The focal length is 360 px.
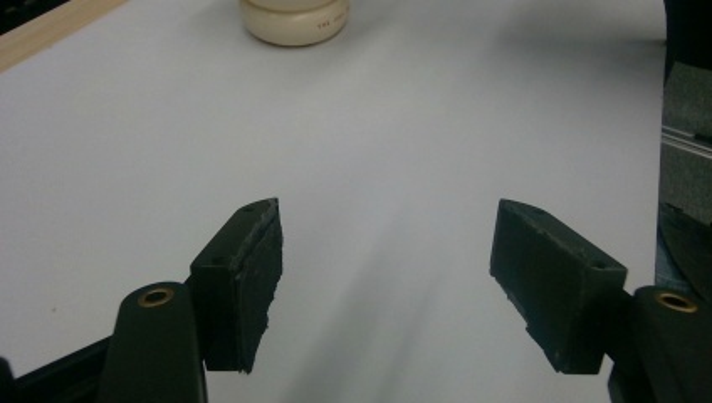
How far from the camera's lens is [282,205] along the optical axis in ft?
0.757

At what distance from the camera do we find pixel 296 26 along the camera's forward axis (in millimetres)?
305

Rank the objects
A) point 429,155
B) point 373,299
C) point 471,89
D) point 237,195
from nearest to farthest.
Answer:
point 373,299 < point 237,195 < point 429,155 < point 471,89

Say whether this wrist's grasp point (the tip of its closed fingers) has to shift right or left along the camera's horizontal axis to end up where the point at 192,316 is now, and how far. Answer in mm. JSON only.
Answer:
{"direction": "left", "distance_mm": 39}

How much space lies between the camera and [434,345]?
0.607 feet

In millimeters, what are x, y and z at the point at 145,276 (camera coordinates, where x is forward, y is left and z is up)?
(202, 117, -42)

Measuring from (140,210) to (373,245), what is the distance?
0.483 feet

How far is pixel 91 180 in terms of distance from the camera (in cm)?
23.9

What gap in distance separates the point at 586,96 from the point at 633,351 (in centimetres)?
29.4

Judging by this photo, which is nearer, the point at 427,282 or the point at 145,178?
the point at 427,282

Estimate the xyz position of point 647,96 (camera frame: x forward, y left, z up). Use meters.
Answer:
(0.299, -0.243, 0.086)

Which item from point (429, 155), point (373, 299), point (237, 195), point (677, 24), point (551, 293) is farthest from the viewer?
point (677, 24)

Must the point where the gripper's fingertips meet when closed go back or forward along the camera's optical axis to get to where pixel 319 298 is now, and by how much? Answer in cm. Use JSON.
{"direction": "forward", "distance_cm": 8.5}

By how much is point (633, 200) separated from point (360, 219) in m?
0.182

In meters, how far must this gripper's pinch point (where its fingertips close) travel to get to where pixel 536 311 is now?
0.047

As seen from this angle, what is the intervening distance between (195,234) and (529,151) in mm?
233

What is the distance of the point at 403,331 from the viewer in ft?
0.618

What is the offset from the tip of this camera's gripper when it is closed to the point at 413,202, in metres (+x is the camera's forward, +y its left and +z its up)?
(0.122, -0.028, 0.006)

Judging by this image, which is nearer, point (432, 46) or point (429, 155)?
point (429, 155)

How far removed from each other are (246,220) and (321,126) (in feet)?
0.634

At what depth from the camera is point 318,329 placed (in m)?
0.188

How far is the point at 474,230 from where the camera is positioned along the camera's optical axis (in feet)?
0.733

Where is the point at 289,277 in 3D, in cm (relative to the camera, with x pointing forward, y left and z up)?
(20.3, 3.6, -4.3)

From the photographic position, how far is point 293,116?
0.906ft

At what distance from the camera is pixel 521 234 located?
0.291 feet

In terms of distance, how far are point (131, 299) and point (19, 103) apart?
0.320 meters

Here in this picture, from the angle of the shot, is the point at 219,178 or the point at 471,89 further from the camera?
the point at 471,89
